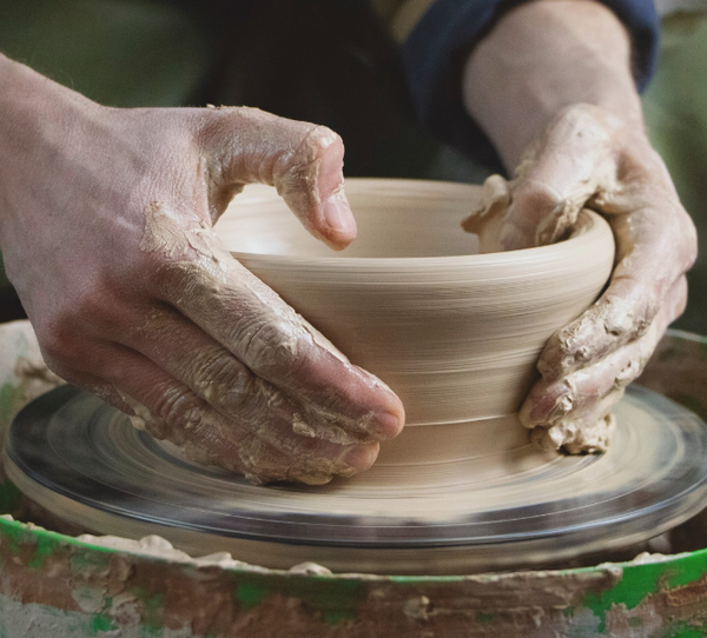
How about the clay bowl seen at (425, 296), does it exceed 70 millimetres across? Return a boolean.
True
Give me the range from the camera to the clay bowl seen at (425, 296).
574 millimetres
